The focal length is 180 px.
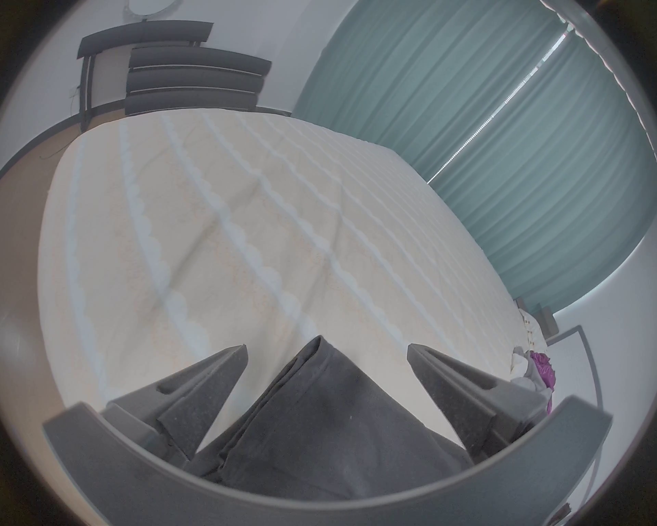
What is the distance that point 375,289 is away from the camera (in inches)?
8.64

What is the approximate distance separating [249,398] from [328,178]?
34.3 centimetres

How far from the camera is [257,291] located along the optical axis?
0.475 ft

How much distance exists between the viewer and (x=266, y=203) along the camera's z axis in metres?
0.203

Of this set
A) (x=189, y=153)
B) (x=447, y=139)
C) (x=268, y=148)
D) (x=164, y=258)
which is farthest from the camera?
(x=447, y=139)

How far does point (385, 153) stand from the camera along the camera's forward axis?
860 mm

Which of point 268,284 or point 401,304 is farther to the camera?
point 401,304

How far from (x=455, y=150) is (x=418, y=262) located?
1336mm

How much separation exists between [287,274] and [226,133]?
292 millimetres

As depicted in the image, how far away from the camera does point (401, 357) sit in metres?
0.183

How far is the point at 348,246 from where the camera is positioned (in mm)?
237

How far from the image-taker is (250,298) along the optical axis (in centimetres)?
13.9

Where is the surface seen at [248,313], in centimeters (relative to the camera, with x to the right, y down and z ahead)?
(-6.3, 4.0, 13.2)

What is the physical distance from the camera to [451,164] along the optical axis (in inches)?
42.00

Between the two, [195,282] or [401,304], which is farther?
[401,304]

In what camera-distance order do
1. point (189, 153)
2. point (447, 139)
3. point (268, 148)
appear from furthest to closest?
1. point (447, 139)
2. point (268, 148)
3. point (189, 153)

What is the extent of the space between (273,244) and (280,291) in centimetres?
5.2

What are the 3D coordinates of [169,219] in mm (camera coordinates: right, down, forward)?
(-150, -41, 130)

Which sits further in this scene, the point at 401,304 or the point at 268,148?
the point at 268,148

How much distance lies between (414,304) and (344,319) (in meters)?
0.136

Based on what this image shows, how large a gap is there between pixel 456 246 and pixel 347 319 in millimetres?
609

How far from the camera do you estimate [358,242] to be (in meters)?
0.254

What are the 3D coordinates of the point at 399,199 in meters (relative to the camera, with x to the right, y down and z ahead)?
(0.204, -0.180, 0.469)
